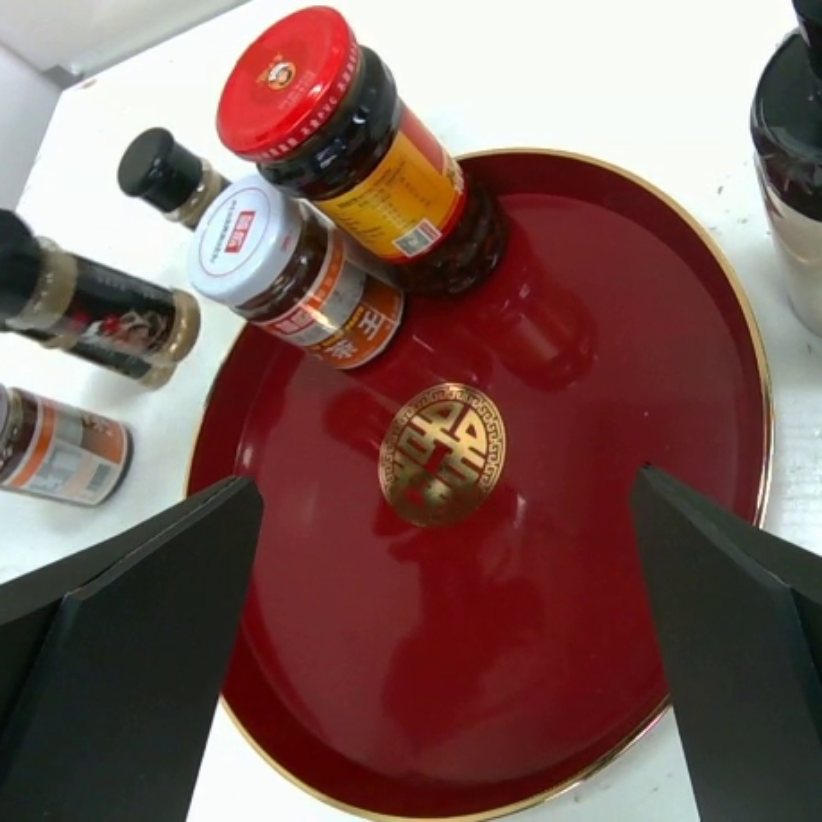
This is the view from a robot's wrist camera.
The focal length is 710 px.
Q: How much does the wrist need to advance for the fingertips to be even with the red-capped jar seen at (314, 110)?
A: 6.1in
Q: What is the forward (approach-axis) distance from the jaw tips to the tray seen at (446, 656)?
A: 1.1in
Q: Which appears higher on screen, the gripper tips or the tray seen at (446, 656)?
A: the gripper tips
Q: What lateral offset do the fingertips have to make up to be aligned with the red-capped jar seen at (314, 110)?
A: 1.9in left
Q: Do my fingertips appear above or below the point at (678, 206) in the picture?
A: below
